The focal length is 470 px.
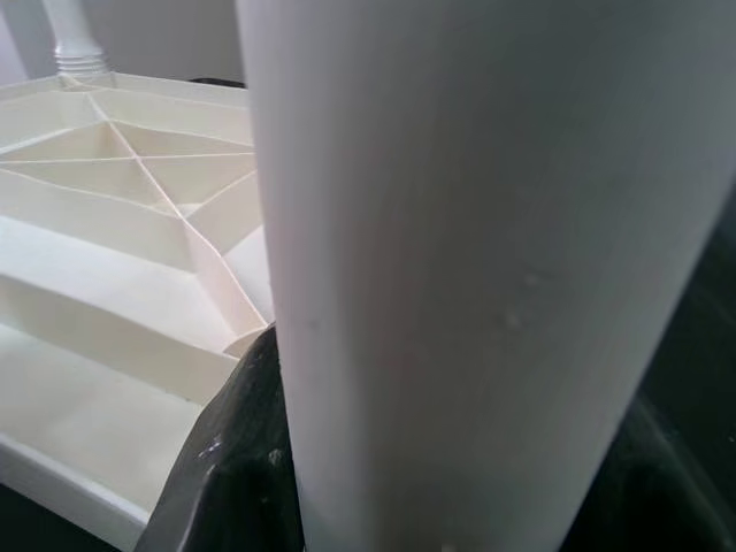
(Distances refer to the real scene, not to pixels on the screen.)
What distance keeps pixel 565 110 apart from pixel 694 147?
0.015 metres

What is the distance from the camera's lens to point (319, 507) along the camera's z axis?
0.061 metres

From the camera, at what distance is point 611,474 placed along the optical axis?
0.060 m

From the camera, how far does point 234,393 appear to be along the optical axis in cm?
6.4

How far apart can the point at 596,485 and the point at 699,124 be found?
0.150 feet

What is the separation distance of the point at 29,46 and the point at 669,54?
54.4 cm

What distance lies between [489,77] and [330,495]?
51mm

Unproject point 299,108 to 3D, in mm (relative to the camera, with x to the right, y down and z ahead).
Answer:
(-7, -16, 45)

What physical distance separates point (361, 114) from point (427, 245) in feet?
0.046

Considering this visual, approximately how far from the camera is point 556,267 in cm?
4.8

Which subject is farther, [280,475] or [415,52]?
[280,475]

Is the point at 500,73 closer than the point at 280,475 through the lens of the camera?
Yes

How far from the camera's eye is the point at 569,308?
0.168 feet

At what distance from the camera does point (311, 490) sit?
6.1cm

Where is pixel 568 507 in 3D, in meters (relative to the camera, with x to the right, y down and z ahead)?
(0.026, 0.031, 0.060)

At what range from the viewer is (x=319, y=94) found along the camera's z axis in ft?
0.142

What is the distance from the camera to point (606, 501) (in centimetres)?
6.0

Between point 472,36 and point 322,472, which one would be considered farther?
point 322,472

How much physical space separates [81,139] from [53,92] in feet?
0.435

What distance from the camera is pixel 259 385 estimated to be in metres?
0.065

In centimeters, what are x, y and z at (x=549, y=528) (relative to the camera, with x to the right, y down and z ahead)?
(2.3, 3.3, 6.0)
